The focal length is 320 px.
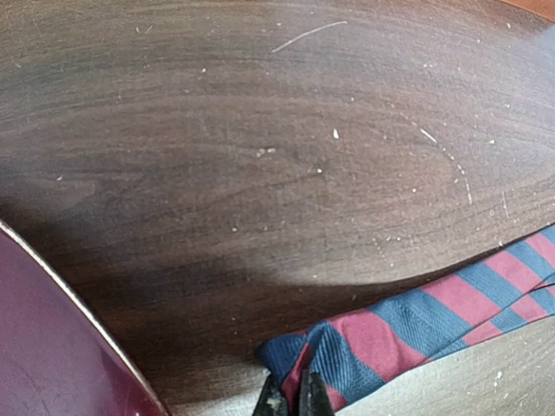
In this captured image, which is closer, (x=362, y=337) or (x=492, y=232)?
(x=362, y=337)

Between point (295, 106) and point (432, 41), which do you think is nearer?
point (295, 106)

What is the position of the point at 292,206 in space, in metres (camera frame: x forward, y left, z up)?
(0.142, -0.007, 0.001)

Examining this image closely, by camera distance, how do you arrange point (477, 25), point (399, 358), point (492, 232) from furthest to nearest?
point (477, 25)
point (492, 232)
point (399, 358)

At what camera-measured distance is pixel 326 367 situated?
0.12 m

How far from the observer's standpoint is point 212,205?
0.13 meters

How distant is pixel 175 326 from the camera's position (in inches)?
4.85

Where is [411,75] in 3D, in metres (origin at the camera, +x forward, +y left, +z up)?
(0.172, -0.081, 0.082)

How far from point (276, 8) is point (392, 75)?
0.255 feet

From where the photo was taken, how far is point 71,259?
11.7 centimetres

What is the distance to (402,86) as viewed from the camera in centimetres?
16.8

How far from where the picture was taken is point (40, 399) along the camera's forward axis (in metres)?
0.10

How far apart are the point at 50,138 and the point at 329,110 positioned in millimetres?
136

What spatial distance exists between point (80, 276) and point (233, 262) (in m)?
0.07

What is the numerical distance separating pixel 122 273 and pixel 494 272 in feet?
0.68

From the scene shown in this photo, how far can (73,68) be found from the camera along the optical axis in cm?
12.7

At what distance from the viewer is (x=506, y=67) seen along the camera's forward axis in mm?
203

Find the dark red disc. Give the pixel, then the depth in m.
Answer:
(44, 367), 0.102 m
